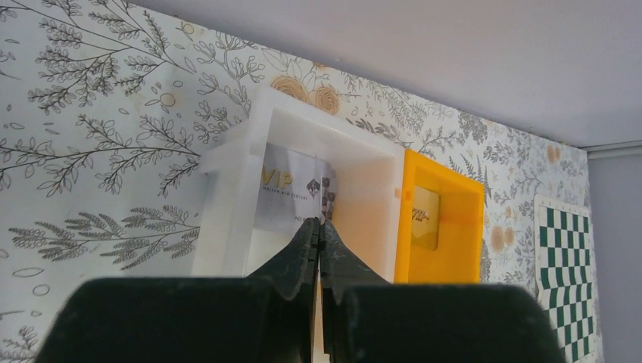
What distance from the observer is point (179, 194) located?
0.704 feet

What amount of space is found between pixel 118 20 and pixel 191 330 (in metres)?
0.235

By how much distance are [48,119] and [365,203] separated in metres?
0.200

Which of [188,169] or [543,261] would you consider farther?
[543,261]

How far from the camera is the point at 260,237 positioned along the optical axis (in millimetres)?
242

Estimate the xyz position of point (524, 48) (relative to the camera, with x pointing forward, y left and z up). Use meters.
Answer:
(0.285, -0.178, 0.121)

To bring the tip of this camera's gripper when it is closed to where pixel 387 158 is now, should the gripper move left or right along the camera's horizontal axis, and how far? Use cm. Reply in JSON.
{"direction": "right", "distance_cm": 4.8}

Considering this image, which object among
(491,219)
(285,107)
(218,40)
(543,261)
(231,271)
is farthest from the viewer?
(543,261)

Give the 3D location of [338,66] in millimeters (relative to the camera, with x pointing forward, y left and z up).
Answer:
(314, -15, 115)

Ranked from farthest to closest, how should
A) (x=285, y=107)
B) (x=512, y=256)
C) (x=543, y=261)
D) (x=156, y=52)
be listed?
(x=543, y=261) > (x=512, y=256) > (x=156, y=52) > (x=285, y=107)

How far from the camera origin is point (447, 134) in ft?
1.368

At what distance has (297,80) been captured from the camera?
28.0cm

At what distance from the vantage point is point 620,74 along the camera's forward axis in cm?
34.5

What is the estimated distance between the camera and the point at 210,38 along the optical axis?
23.5 cm

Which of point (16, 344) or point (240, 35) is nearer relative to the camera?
point (16, 344)

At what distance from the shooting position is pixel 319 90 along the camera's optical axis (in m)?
0.293

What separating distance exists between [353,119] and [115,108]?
0.199 metres

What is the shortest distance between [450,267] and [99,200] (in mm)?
284

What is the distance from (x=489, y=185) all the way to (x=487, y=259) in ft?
0.350

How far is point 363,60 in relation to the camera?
30.5 centimetres

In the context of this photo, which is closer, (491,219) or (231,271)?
(231,271)

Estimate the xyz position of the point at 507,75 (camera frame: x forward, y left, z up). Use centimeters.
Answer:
(34.6, -19.8, 11.8)

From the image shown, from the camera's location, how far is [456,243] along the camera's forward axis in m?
0.305

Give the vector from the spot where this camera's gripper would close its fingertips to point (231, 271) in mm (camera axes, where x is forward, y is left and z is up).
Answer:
(4, 41, -22)

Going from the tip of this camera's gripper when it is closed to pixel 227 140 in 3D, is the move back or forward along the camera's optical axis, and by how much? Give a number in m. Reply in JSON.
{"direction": "forward", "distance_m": 0.063}

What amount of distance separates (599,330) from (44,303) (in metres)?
1.026

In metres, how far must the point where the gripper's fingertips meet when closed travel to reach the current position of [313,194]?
0.104
